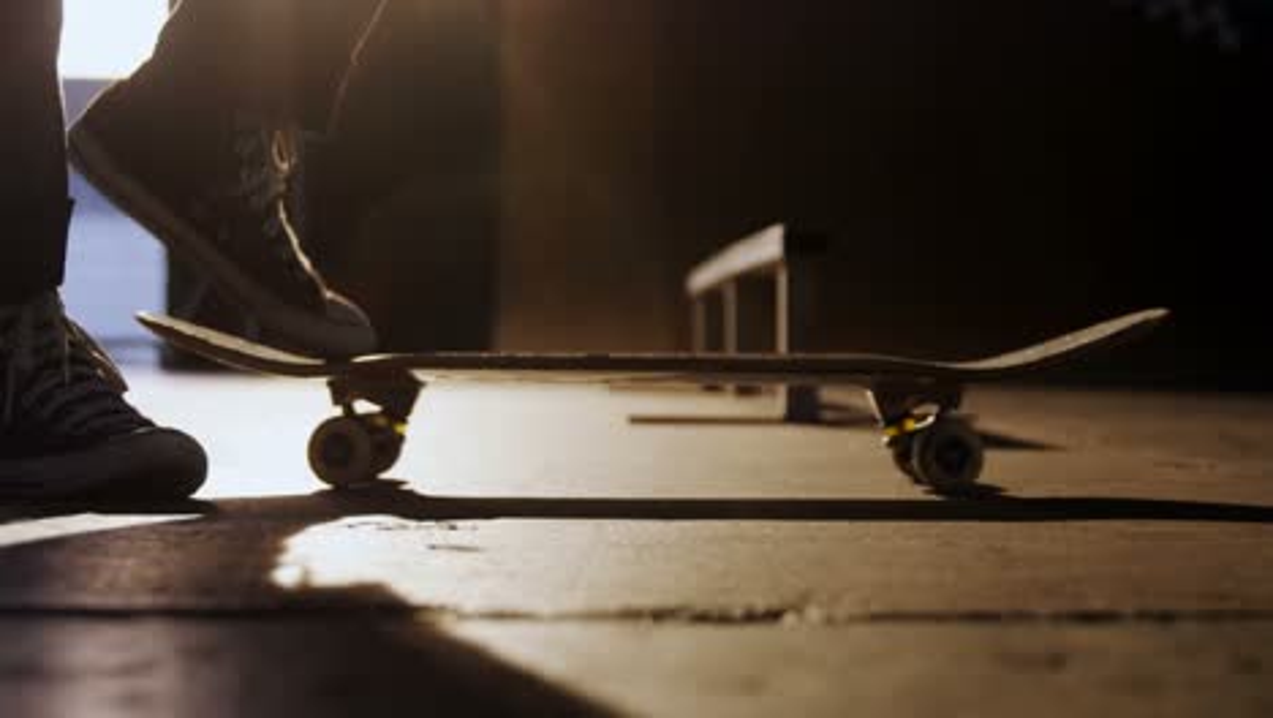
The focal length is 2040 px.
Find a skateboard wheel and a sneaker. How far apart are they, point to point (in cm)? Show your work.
Skateboard wheel: pixel (947, 455), depth ≈ 156.8 cm
Sneaker: pixel (218, 208), depth ≈ 150.8 cm
Offset across the image ≈ 57.9 cm
Depth offset = 156.8 − 150.8 = 6.0 cm
Total distance = √(offset across the image² + depth offset²) = √(57.9² + 6.0²) = 58.2 cm
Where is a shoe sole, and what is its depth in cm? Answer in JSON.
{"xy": [210, 257], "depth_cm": 150.6}
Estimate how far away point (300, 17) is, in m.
1.572
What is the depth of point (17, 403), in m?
1.414
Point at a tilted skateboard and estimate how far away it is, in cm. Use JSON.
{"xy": [882, 376], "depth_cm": 157.8}
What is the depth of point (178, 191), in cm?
150.2
